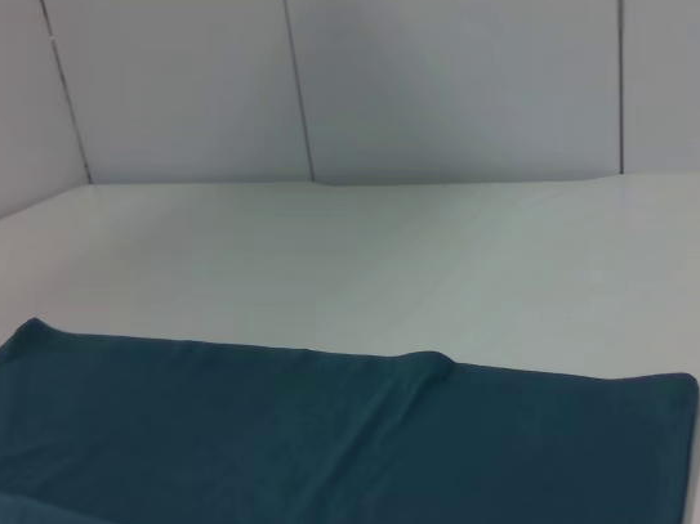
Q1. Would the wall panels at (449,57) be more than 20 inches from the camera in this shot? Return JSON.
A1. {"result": true}

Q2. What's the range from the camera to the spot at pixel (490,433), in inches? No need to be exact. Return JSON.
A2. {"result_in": 18}

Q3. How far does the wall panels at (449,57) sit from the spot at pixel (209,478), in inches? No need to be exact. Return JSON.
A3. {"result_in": 23}

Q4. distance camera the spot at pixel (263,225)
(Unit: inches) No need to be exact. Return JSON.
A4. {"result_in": 36}

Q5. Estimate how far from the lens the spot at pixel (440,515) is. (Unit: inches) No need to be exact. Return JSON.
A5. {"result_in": 16}

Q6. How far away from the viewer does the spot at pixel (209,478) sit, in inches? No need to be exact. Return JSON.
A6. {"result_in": 18}

